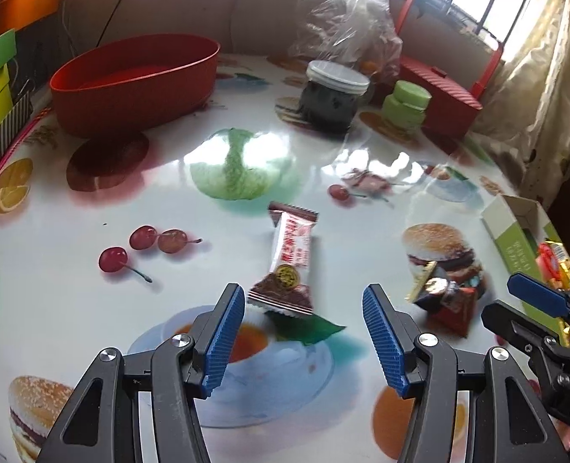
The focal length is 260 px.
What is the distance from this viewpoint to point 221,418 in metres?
0.10

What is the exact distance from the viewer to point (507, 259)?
0.652ft

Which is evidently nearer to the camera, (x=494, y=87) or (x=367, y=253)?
(x=367, y=253)

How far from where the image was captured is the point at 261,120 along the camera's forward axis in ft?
0.82

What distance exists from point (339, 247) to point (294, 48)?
1.121 feet

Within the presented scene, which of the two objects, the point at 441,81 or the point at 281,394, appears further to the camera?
the point at 441,81

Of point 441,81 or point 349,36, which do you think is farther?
point 441,81

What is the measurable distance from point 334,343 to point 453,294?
8.5 cm

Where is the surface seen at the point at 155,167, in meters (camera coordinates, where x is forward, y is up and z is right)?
(0.185, 0.050, -0.104)

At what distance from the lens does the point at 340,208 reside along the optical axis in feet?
0.65

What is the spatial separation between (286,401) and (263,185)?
0.15 m

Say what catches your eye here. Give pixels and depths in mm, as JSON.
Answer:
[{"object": "green jar", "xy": [406, 103], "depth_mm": 279}, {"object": "dark jar", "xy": [333, 96], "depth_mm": 243}, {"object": "green cardboard box", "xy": [510, 232], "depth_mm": 195}, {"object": "red oval tub", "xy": [134, 79], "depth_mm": 164}, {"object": "fruit-printed tabletop", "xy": [156, 193], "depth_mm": 170}]

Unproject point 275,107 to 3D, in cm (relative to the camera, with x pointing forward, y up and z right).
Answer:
(27.4, 14.1, -1.3)

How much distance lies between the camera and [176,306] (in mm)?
130

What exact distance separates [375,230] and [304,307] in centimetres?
9.3

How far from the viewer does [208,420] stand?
99mm

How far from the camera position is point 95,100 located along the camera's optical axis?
15.9cm

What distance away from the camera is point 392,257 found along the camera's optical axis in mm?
179
